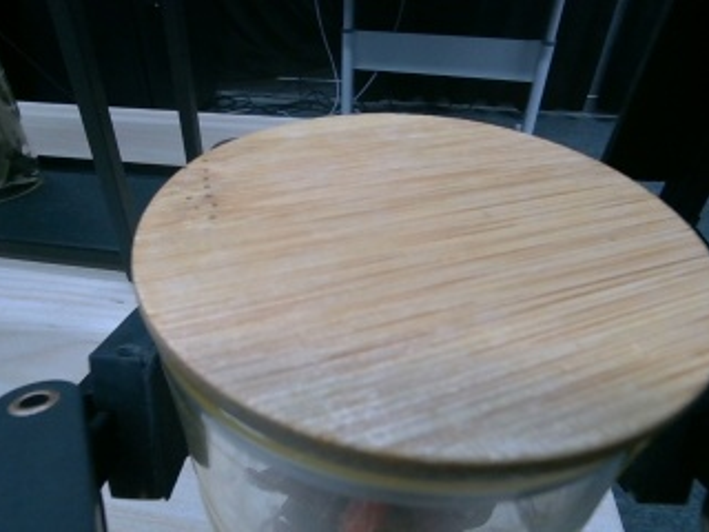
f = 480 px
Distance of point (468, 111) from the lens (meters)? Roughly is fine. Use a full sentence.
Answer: In this image, the depth of point (468, 111) is roughly 2.22 m.
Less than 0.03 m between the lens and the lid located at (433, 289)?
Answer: No.
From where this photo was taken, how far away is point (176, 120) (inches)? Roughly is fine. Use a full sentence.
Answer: In camera coordinates, point (176, 120) has a depth of 19 in.
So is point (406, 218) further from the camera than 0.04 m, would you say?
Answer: Yes.
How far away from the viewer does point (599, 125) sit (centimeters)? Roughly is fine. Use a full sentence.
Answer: The z-distance from the camera to point (599, 125) is 214 cm.
